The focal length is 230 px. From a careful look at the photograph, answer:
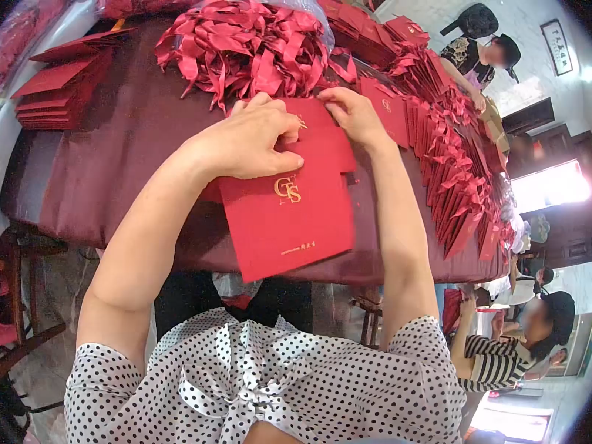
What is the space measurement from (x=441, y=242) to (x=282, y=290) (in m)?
0.782

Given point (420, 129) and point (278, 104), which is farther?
point (420, 129)

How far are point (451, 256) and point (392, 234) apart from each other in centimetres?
35.6

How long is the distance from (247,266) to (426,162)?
0.461 metres

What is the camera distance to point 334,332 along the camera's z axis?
1.213 metres

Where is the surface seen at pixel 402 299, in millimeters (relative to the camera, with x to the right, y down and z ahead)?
(137, 99, 256)

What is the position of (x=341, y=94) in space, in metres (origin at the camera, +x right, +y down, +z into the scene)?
(0.072, -0.196, 0.304)

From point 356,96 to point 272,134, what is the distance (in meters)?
0.199

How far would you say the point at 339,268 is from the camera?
0.337m

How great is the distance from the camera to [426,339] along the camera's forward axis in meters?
0.197

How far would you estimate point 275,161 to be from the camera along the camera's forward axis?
0.654ft

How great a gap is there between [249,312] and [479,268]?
3.304ft

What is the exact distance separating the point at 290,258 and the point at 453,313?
90.6cm

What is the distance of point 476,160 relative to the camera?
51.2 centimetres

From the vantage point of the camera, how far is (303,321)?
1.126 meters

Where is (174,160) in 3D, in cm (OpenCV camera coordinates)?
(-9.6, -4.9, 15.7)

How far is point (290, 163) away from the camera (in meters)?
0.219

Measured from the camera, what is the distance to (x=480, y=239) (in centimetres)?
60.6

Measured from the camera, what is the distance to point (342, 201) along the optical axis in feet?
0.971
